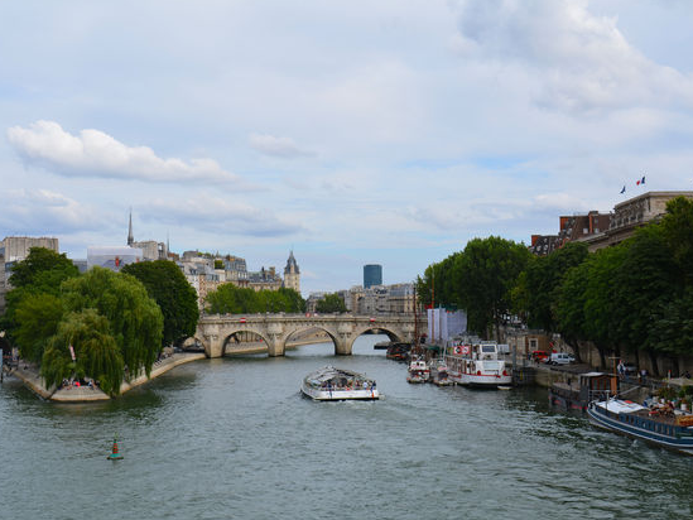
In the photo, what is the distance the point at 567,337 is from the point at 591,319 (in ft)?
38.0

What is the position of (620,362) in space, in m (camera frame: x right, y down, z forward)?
(19.89, 7.47, 61.06)

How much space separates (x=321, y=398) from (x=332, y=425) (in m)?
11.8

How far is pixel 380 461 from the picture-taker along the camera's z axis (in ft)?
132

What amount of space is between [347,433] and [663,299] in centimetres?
2250

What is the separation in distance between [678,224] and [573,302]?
14.6 metres

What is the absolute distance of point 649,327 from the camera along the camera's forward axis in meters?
53.4

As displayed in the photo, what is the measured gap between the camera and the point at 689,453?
38838mm

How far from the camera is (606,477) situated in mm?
35735

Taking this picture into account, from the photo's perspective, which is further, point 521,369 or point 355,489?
point 521,369

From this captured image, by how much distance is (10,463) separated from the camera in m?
39.4

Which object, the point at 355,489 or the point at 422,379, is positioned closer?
the point at 355,489

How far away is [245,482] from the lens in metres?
36.0

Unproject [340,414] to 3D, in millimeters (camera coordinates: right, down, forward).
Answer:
(-420, 10244, 55545)

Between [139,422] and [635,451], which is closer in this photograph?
[635,451]

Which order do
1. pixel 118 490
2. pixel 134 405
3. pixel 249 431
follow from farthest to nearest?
pixel 134 405, pixel 249 431, pixel 118 490

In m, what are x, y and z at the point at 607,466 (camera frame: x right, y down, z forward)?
(11.74, 9.27, 37.77)

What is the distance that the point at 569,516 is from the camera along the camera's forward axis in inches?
1201

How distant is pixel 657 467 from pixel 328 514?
15531mm

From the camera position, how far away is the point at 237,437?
46686 millimetres

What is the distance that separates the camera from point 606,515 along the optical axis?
30.5 metres

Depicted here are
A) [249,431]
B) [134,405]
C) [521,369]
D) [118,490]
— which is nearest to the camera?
[118,490]

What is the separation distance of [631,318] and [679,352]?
541 cm
